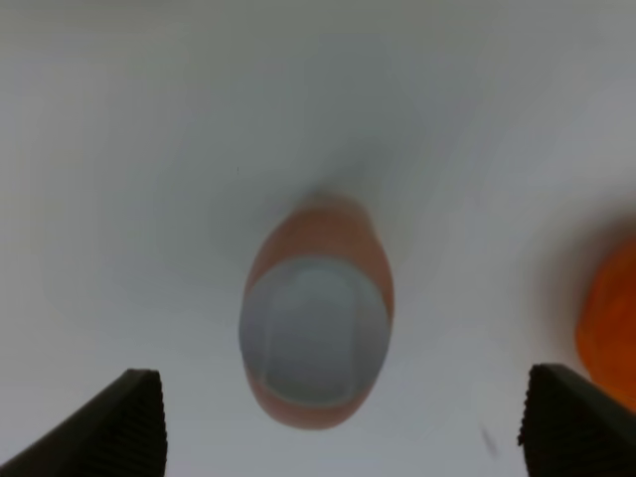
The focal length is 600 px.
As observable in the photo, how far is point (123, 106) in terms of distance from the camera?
8.56 inches

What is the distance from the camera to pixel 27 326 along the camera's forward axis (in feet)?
0.744

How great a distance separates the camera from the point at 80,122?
0.218 m

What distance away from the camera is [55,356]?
0.228 meters

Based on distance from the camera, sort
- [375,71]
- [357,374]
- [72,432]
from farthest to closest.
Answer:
[375,71]
[357,374]
[72,432]

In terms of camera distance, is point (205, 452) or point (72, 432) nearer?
point (72, 432)

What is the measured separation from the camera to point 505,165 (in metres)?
0.216

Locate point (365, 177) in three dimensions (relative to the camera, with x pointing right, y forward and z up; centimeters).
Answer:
(1.8, 21.8, 2.1)

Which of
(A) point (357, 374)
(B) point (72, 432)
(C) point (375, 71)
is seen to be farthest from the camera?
(C) point (375, 71)

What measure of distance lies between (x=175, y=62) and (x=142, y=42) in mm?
13

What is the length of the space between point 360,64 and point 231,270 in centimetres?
8.8

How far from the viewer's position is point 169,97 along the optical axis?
219 mm

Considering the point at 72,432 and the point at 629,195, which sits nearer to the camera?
the point at 72,432

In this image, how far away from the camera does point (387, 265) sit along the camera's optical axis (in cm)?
22.0

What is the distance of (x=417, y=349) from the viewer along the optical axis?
0.224 meters

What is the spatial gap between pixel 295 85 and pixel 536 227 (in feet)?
0.329

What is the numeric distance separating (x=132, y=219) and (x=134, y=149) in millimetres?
25

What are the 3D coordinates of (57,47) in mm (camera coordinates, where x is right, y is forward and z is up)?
(-91, 215, 66)

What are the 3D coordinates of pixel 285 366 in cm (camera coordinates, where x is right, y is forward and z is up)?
(-0.6, 11.8, -2.5)

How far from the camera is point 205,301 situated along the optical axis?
0.225 meters

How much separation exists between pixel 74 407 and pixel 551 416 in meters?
0.185

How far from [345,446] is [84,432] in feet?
0.511
